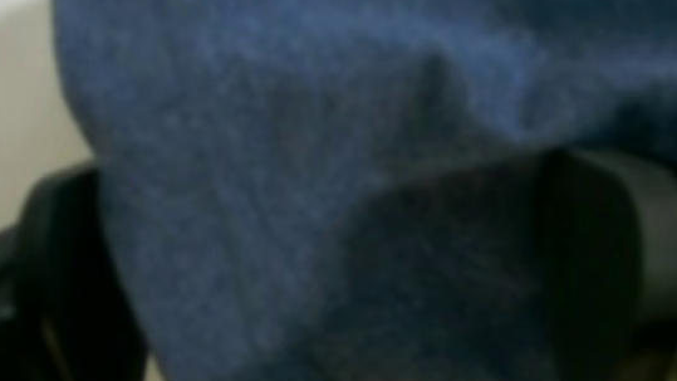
**Compute the depth of the surface at <79, 76> in camera coordinates.
a) 0.051 m
b) 0.116 m
c) 0.077 m**
b

**Where along the depth axis is the surface at <239, 322>, counting from the camera?
a) 0.030 m
b) 0.057 m
c) 0.211 m
d) 0.110 m**
d

**Roughly how far is the surface at <325, 309> from the surface at <657, 116> in the actual scene?
a) 0.097 m
b) 0.058 m**
b

**Tell me how far it is between the surface at <204, 3> and the surface at <270, 345>.
a) 0.296 m
b) 0.172 m
c) 0.100 m
d) 0.058 m**
d

**How far is the surface at <79, 76> from the surface at <543, 14>?
a) 0.077 m
b) 0.010 m
c) 0.019 m
d) 0.039 m**
a

**I need to know: is the surface at <325, 309> over 0.07 m from the camera?
a) Yes
b) No**
a

**Please report the distance between the lens and the surface at <543, 14>.
a) 0.073 m
b) 0.047 m
c) 0.114 m**
c

**Need depth of the surface at <270, 345> from the camera.
a) 0.171 m
b) 0.110 m
c) 0.267 m**
b

